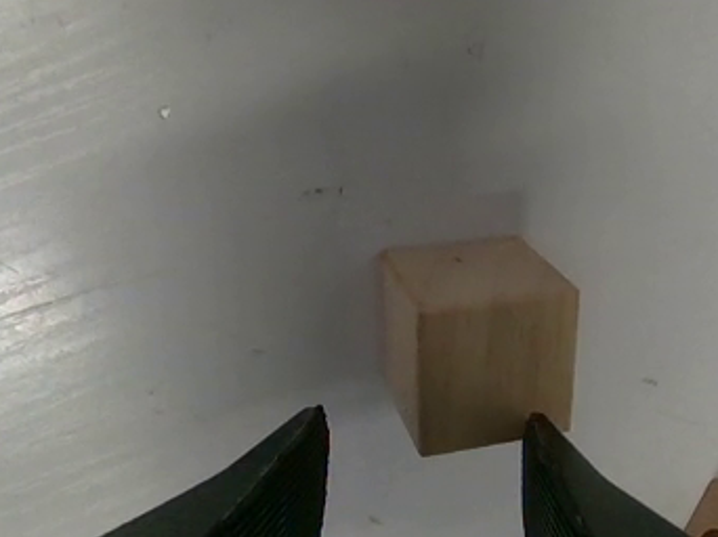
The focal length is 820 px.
Question: the depth at the small light-brown wooden cube in m? Answer in a sentence. If something is missing from the image, reply 'NOT_FOUND'.
Answer: From the viewpoint of this photo, the small light-brown wooden cube is 0.139 m away.

Question: Point (313, 181) — depth in m? Answer in a sentence.
Answer: From where the picture was taken, point (313, 181) is about 0.154 m away.

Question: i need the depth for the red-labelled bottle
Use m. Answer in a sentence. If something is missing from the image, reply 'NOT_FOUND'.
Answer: NOT_FOUND

Question: Find the distance between point (456, 68) and point (227, 475). Use m. Answer in a sentence.
Answer: As the crow flies, point (456, 68) to point (227, 475) is 0.084 m.

